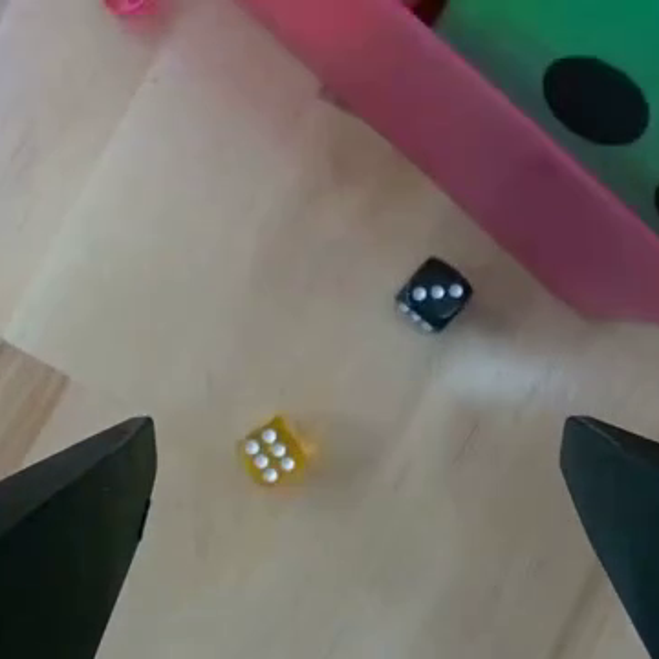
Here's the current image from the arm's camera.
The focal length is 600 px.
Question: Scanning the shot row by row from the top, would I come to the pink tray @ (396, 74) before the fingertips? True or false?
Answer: True.

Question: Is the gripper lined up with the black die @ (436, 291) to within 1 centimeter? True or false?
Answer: false

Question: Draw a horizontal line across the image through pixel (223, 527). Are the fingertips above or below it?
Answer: In the image, the fingertips are above pixel (223, 527).

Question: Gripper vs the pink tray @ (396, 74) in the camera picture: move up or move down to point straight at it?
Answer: Move the hand up.

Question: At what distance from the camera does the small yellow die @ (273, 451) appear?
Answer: The camera is 13.8 centimeters from the small yellow die @ (273, 451).

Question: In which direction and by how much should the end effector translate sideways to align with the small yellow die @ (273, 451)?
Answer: Something like 1.8 centimeters to the left.

